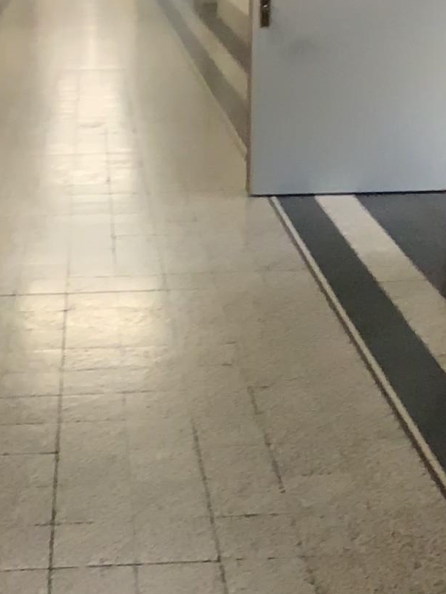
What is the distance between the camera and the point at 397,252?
5.00m

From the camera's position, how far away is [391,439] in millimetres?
3331

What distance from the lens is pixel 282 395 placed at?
3610 mm

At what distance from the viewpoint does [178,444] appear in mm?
3286

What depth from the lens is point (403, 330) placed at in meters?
4.13

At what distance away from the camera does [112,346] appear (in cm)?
399

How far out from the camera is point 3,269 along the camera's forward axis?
15.5 feet

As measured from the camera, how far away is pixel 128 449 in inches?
128
